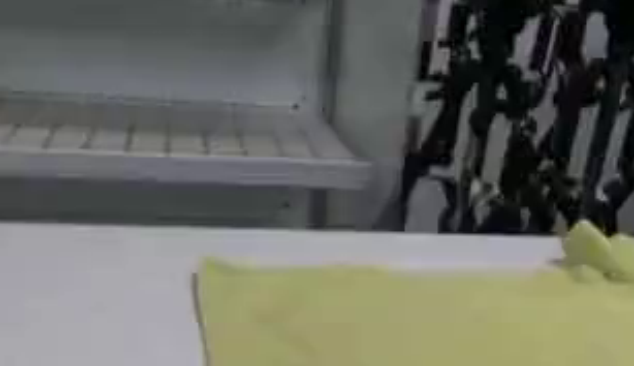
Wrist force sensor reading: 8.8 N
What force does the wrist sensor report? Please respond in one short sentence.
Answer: The wrist sensor reports a force of 8.8 N.
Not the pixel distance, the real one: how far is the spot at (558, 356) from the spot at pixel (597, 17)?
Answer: 107.9 cm
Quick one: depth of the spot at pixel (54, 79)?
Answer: 123.8 cm
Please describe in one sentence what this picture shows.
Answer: A yellow, cloth-like item lies on a white surface, with a pale slatted shelf and a cluster of dark objects behind it.
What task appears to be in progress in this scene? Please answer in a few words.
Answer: Possibly handling or folding fabric.
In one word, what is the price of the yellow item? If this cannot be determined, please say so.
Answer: Unknown
